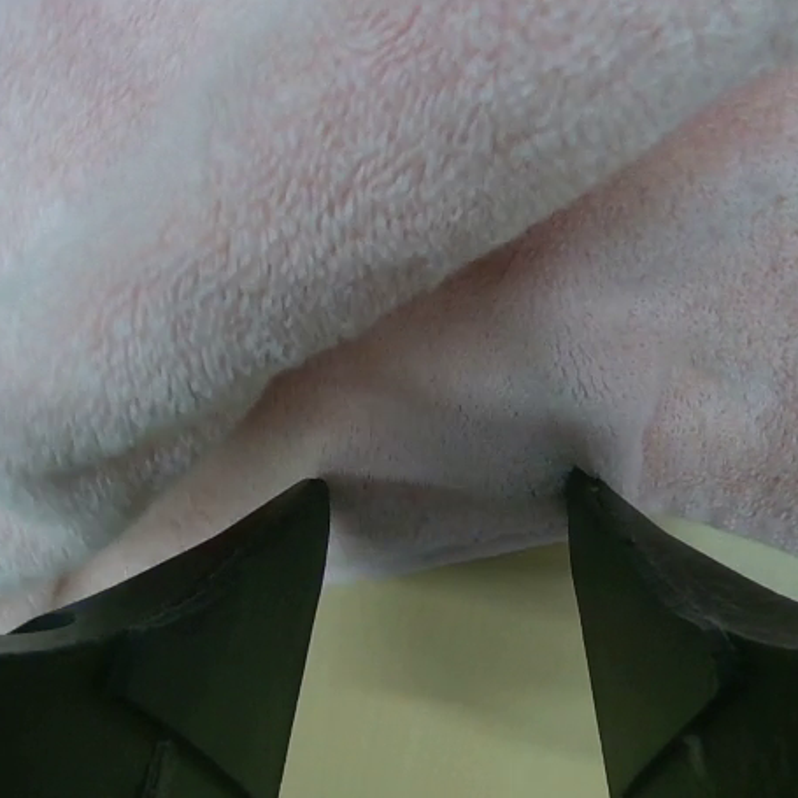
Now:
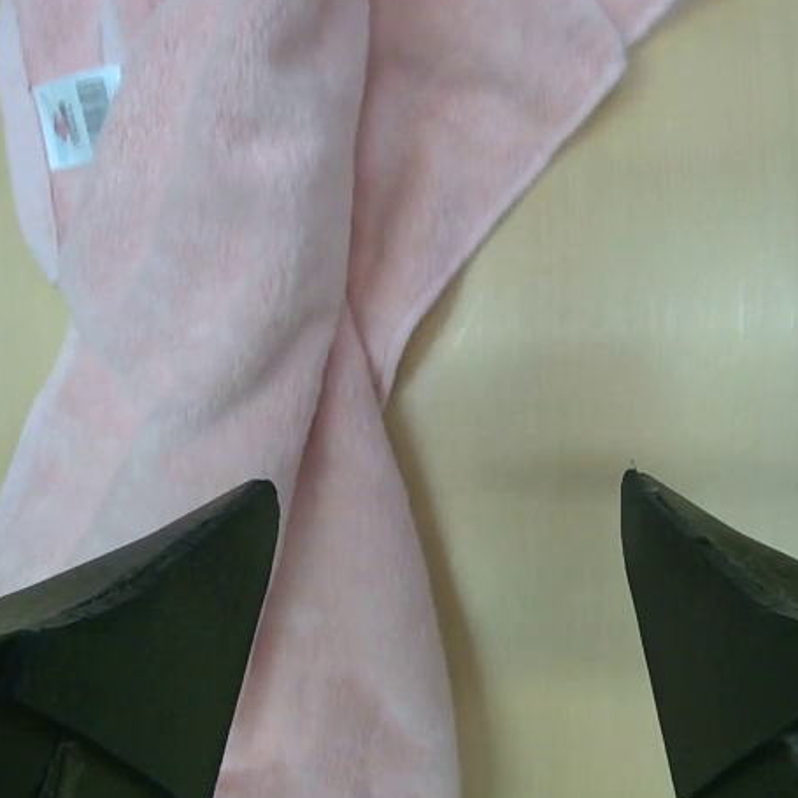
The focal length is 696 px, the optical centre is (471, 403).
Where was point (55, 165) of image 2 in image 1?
out of view
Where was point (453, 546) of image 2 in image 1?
hidden
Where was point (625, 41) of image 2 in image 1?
out of view
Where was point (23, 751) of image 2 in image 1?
on the gripper
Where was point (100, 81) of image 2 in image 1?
out of view
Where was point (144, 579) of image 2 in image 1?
on the gripper
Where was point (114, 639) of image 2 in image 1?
on the gripper
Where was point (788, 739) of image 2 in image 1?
on the gripper
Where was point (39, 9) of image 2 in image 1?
out of view
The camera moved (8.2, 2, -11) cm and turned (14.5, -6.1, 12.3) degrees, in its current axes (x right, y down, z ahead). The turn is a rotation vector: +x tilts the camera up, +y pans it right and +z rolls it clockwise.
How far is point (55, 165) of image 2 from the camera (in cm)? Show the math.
Match in image 1: out of view, so can't triangulate
Depth by eye ≈ 26.6 cm
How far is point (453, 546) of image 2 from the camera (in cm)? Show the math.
Match in image 1: hidden, so can't triangulate
Depth by eye ≈ 24.5 cm
